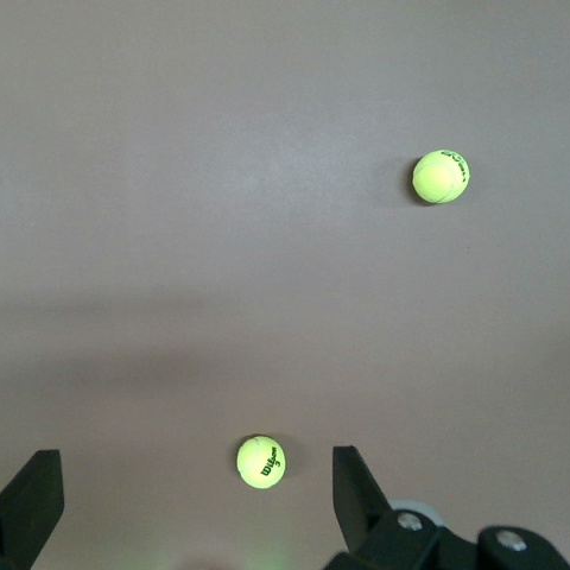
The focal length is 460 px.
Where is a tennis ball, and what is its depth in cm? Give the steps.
Pixel: (441, 172)
Edges: (441, 150), (441, 202)
Apparent size = 202 − 150 = 52 px
Physical size ≈ 6.4 cm
Depth = focal length × physical size / apparent size = 460 × 6.4 / 52 = 56.6 cm
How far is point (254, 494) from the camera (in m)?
0.691
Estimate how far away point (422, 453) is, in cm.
68.1
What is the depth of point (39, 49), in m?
0.601
